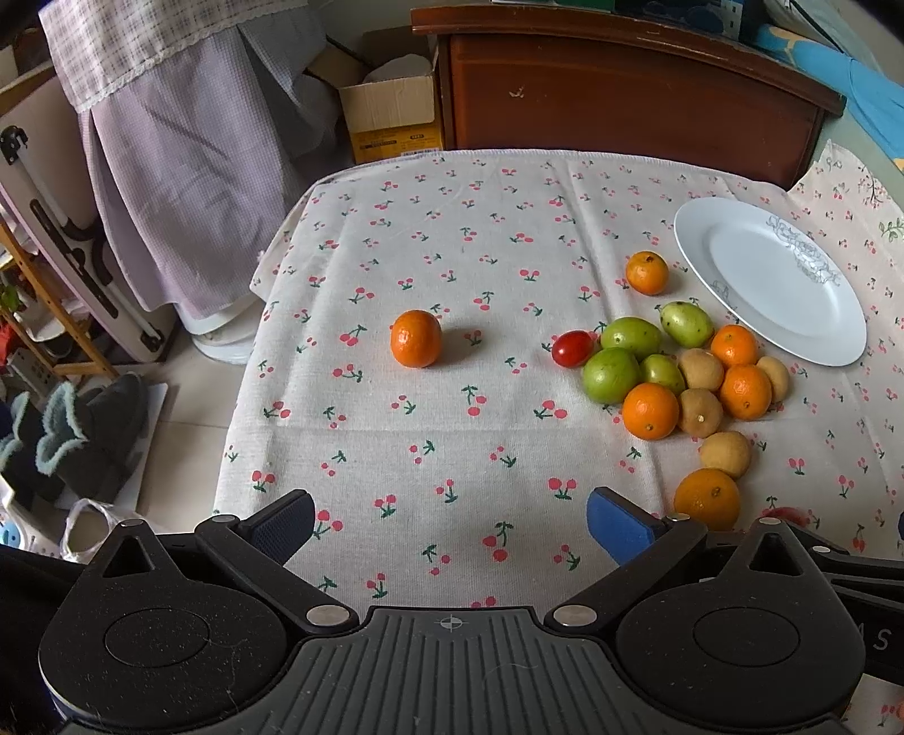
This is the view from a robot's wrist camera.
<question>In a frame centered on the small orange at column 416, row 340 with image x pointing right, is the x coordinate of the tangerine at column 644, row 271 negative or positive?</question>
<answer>positive</answer>
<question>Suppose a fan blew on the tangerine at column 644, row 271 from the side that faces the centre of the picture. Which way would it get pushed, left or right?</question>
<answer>right</answer>
